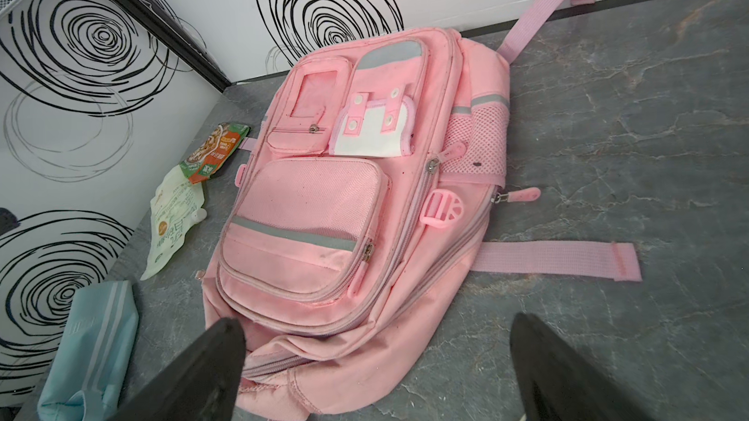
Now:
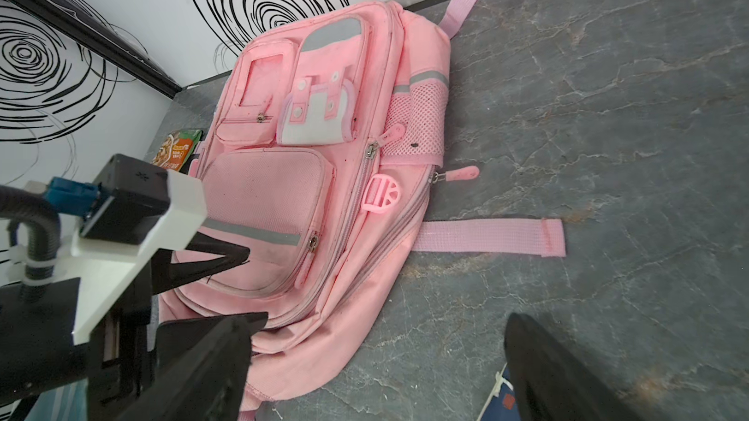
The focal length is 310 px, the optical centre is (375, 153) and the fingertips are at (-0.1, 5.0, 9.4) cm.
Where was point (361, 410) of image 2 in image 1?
[386, 412]
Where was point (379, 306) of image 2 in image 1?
[436, 324]
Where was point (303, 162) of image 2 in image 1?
[358, 172]
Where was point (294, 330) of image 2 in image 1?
[346, 339]
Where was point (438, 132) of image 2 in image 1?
[502, 154]
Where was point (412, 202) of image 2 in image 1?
[475, 219]
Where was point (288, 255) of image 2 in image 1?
[341, 261]
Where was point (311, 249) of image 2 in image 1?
[365, 258]
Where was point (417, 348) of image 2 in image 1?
[448, 361]
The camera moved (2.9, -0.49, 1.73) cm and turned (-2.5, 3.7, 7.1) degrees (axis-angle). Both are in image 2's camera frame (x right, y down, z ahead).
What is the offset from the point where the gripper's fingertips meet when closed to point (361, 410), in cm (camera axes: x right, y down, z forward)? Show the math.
Match in image 1: (386, 412)
Lens distortion: small
Corrected for the turn = (386, 412) rotated by (2.5, -3.7, -7.1) degrees = (396, 387)
Disparity in x = 396 − 361 = 35 px
Pixels from centre = 396 − 375 = 21 px
Depth = (focal length × move right − pixels from centre × move ahead) ÷ disparity = (310 × 2.9 − 21 × 1.73) ÷ 35 = (899 − 36.33) ÷ 35 = 862.67 ÷ 35 = 24.6 cm
Right of the camera ≈ -1.1 cm
Down from the camera ≈ 19.1 cm
Offset = (right, down, depth) − fingertips = (-1.1, 19.1, 24.6) − (-0.1, 5.0, 9.4) = (-1.0, 14.1, 15.2) cm
Would the fingertips close on that exact spot? no
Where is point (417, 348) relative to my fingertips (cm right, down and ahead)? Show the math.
Match in image 1: (448, 361)
Lens distortion: small
Corrected for the turn = (448, 361) rotated by (2.5, -3.7, -7.1) degrees = (449, 330)
Disparity in x = 449 − 417 = 32 px
Pixels from centre = 449 − 375 = 74 px
Depth = (focal length × move right − pixels from centre × move ahead) ÷ disparity = (310 × 2.9 − 74 × 1.73) ÷ 32 = (899 − 128.02) ÷ 32 = 770.98 ÷ 32 = 24.1 cm
Right of the camera ≈ 3.3 cm
Down from the camera ≈ 14.2 cm
Offset = (right, down, depth) − fingertips = (3.3, 14.2, 24.1) − (-0.1, 5.0, 9.4) = (3.4, 9.2, 14.7) cm
Would the fingertips close on that exact spot? no
